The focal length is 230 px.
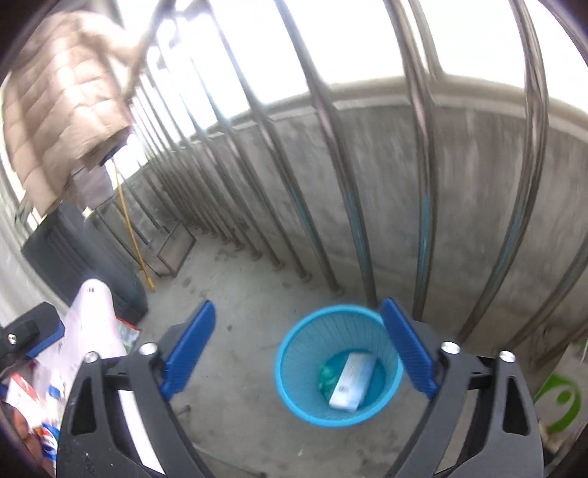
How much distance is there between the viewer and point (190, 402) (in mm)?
566

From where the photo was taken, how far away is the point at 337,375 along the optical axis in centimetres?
48.4

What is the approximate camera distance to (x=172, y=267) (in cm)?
111.0

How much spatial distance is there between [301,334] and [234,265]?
25.78 inches

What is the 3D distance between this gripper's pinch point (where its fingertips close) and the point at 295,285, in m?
0.70

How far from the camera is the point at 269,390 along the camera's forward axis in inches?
21.75

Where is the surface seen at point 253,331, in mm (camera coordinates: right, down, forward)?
(-151, 299, 723)

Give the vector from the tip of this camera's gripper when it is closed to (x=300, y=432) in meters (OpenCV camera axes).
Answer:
(0.007, 0.444, 0.298)

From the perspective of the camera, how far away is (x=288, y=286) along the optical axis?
82.4cm

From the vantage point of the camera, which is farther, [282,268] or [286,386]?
[282,268]

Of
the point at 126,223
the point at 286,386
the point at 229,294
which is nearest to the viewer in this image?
the point at 286,386

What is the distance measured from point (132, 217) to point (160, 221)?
23.1 centimetres

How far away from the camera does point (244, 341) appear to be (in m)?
0.71

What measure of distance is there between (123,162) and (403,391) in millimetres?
1765

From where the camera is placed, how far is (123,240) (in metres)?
1.22

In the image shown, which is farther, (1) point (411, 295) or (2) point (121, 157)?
(2) point (121, 157)

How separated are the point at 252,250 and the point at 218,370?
0.52 meters

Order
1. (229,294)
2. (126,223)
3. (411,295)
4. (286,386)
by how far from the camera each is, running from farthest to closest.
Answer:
1. (126,223)
2. (229,294)
3. (411,295)
4. (286,386)

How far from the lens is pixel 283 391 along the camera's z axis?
35.7 centimetres

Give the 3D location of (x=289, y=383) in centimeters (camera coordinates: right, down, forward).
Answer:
(-1.7, 27.7, 38.9)

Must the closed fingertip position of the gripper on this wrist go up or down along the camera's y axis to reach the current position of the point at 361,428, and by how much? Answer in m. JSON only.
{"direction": "down", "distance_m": 0.401}

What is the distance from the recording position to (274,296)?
2.657ft

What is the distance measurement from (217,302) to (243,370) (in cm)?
34.4

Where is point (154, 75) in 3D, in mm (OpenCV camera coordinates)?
(-415, -486, 414)

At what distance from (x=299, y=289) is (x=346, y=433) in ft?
1.69

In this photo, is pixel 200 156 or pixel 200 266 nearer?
pixel 200 156

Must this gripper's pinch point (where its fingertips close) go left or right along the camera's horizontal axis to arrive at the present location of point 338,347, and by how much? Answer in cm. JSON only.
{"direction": "right", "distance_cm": 9.7}
